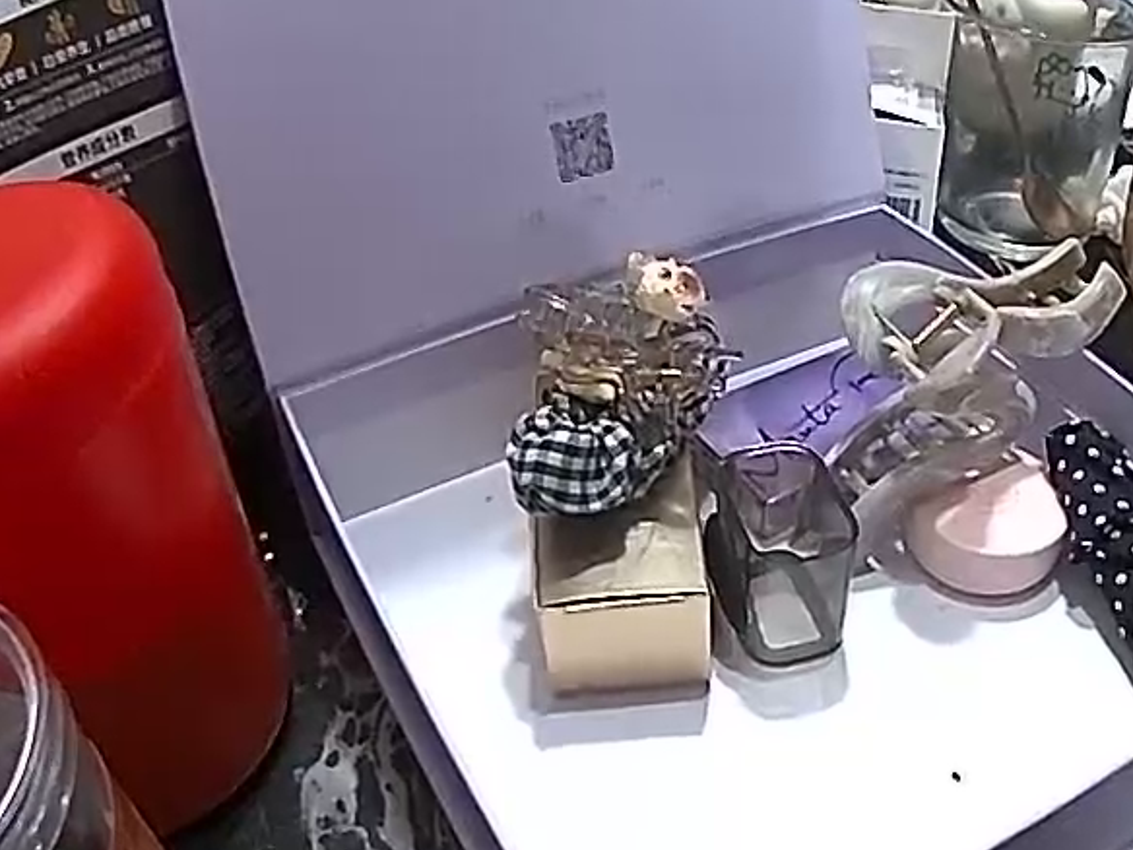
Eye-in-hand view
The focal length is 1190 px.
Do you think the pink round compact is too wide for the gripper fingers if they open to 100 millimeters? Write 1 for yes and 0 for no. 0
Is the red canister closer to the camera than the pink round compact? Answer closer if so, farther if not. Closer.
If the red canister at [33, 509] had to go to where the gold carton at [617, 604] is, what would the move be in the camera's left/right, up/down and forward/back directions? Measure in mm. Right by 110 millimeters, down by 21 millimeters, forward by 90 millimeters.
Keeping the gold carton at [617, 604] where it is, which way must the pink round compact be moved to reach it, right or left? Left.
